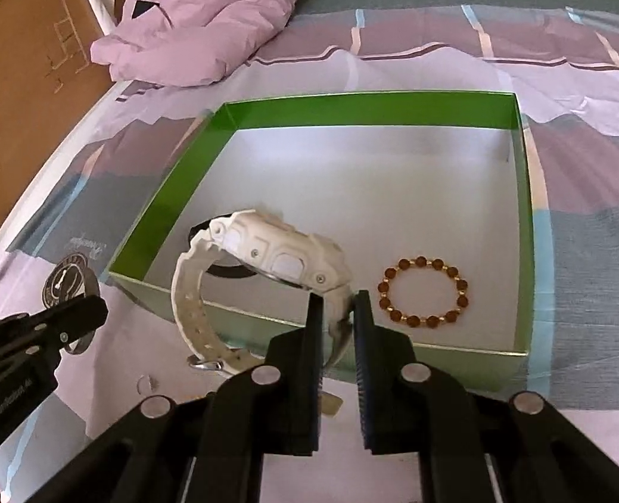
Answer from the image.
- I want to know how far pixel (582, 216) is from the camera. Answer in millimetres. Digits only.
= 231
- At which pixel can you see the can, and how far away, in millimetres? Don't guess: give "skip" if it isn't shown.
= skip
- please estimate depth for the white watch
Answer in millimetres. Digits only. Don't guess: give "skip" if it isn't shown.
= 114
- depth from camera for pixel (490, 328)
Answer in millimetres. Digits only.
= 215
